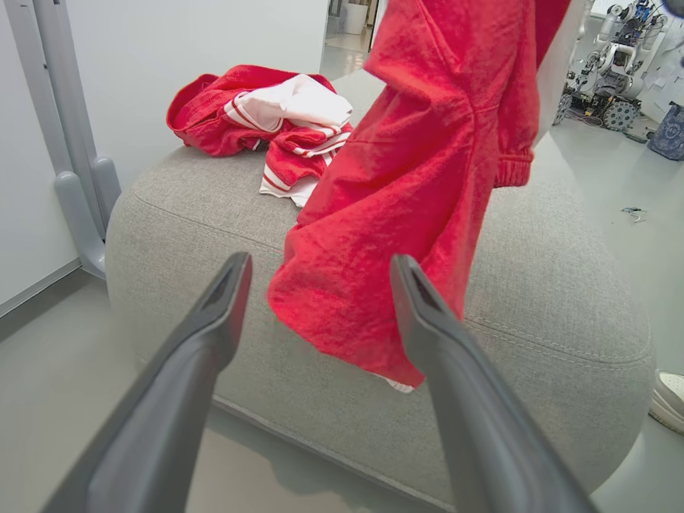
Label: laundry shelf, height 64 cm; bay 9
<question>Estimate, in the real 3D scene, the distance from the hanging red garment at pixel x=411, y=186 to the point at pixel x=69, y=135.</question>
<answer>About 603 mm</answer>
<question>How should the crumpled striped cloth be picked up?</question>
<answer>Pinch a fold and lift gently.</answer>
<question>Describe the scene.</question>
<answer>Two gripper fingers reach towards a red garment hanging in front of a rounded, fabric-covered seat. A crumpled heap of red and white cloth lies on the seat. Wheeled robotic equipment stands on the pale floor in the background, and part of a shoe shows at the right edge.</answer>
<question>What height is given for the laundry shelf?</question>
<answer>The laundry shelf's height is given as 64 cm.</answer>
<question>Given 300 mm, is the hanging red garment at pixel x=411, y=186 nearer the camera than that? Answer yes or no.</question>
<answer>Yes</answer>
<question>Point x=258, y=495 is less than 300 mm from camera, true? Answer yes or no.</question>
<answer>No</answer>
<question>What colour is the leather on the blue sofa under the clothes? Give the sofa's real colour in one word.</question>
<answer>Grey</answer>
